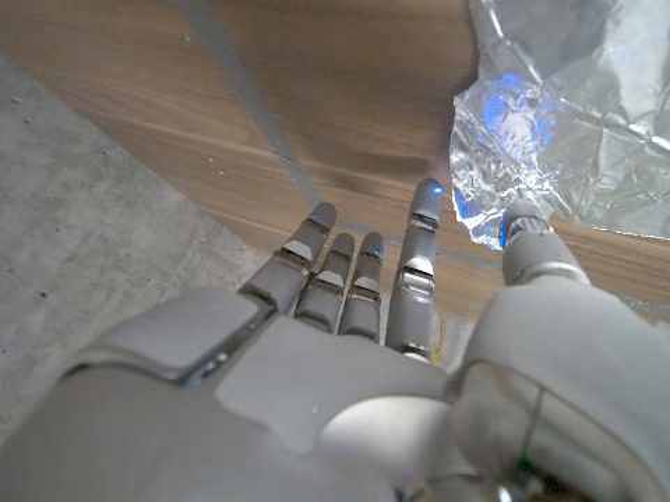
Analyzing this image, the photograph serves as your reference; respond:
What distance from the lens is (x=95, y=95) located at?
0.273m

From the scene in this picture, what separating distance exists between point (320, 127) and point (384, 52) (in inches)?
2.65

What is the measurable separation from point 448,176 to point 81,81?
0.270 metres

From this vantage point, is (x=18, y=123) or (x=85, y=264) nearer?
(x=18, y=123)

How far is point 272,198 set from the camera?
12.57 inches

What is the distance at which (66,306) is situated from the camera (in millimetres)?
356

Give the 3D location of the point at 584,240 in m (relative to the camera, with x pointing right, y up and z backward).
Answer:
(0.152, 0.006, -0.167)

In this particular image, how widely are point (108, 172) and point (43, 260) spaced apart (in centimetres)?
9.3

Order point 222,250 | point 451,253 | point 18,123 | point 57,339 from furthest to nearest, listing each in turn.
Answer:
1. point 222,250
2. point 57,339
3. point 18,123
4. point 451,253

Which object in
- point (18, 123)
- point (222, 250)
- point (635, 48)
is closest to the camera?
point (635, 48)

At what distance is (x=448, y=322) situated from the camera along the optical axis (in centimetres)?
47.5

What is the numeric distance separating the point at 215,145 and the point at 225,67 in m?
0.098

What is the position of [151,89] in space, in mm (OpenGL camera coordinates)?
(-117, 97, -229)

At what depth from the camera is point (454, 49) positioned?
109 millimetres

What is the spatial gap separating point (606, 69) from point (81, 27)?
255mm

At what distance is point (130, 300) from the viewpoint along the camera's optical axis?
1.354 ft

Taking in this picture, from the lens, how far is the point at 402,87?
0.438 feet

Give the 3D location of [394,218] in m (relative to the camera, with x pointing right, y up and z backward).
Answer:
(0.050, 0.024, -0.248)

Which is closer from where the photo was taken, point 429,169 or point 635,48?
point 635,48

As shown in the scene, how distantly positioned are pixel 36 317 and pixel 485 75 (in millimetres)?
417

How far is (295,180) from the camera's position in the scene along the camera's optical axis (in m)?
0.263

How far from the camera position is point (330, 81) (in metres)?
0.150

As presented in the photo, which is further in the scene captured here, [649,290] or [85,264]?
[85,264]
